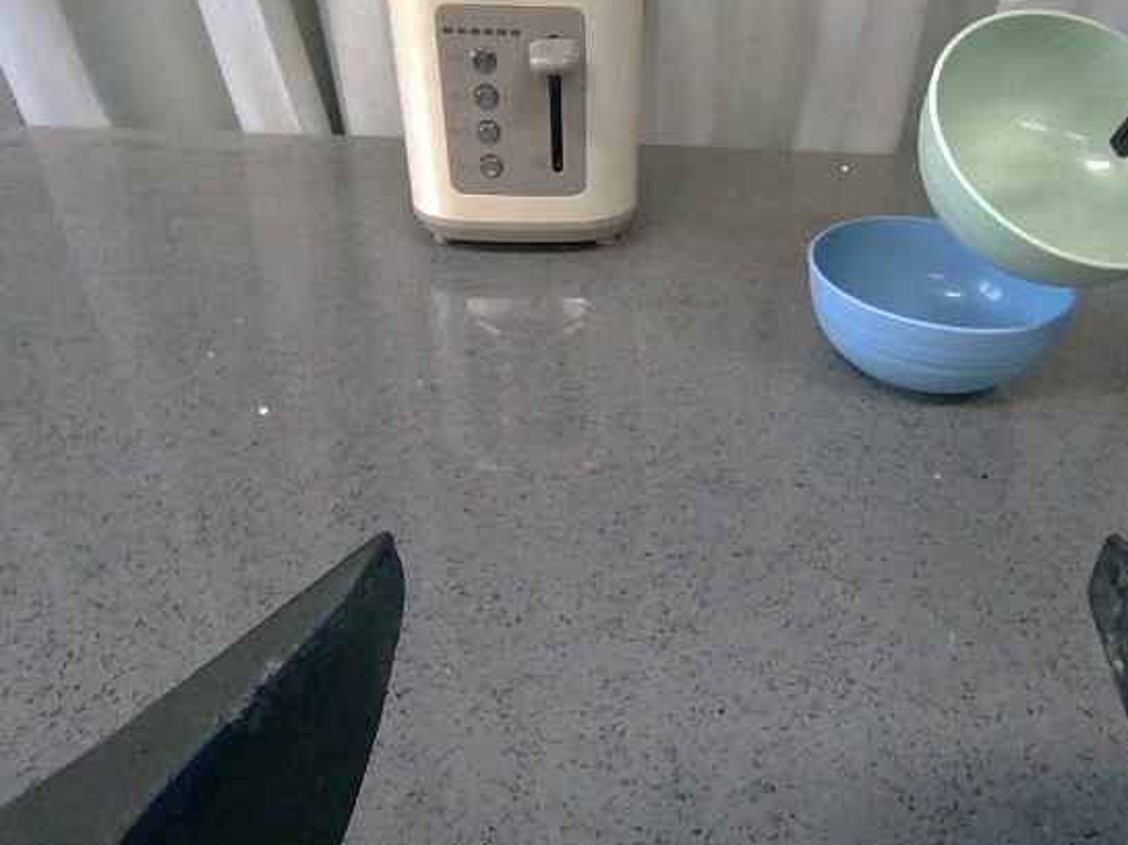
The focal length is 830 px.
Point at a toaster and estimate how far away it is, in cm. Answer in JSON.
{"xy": [518, 15], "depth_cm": 46.2}
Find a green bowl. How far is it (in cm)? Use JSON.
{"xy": [1031, 90], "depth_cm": 41.8}
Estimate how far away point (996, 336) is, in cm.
37.0
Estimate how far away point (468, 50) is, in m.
0.47
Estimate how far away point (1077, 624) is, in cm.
30.0
